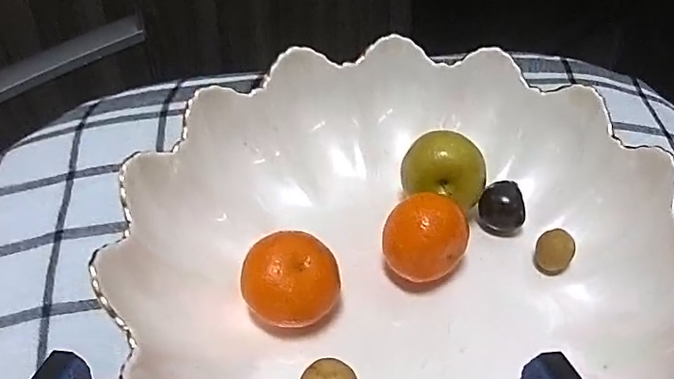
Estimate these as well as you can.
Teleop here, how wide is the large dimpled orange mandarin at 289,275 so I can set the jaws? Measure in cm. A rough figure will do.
Roughly 5 centimeters.

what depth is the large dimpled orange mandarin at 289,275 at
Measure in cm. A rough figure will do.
Its depth is about 26 centimeters.

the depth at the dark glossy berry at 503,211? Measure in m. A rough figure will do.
Depth: 0.30 meters.

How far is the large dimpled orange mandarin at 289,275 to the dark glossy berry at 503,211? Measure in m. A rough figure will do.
It comes to 0.13 meters.

